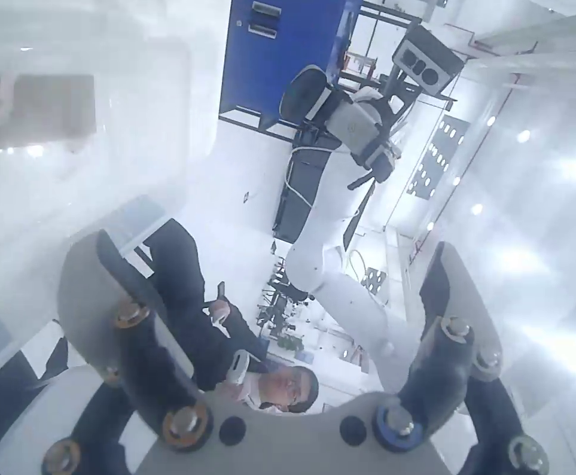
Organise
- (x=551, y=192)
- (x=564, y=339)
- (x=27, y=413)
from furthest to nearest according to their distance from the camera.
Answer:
(x=551, y=192)
(x=564, y=339)
(x=27, y=413)

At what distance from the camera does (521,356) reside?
13.748ft

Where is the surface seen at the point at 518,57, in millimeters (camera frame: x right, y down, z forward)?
(4881, -3814, 5501)

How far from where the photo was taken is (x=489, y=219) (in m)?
5.820

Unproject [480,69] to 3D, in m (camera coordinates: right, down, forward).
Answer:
(4.202, -3.686, 5.846)

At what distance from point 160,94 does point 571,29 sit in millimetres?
8059

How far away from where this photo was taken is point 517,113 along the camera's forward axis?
603.9 centimetres

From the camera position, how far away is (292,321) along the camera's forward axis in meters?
7.165

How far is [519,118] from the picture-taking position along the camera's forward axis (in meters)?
5.918

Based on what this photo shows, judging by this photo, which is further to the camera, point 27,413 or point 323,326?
point 323,326

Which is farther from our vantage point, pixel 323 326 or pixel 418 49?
pixel 323 326

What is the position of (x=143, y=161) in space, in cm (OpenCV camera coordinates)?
(-21.4, -11.2, 42.3)

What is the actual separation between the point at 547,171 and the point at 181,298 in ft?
21.686

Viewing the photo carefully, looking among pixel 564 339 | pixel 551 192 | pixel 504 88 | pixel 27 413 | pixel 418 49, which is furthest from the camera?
pixel 504 88

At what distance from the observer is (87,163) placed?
12.94 inches

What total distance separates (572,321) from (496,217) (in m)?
2.523

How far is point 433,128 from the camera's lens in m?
5.874

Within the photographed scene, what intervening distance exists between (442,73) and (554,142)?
22.723ft

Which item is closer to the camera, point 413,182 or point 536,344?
point 536,344

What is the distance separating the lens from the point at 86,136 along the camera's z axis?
12.43 inches

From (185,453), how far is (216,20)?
0.597 meters

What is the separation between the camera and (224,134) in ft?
7.859

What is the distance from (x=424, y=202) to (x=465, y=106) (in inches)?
92.05
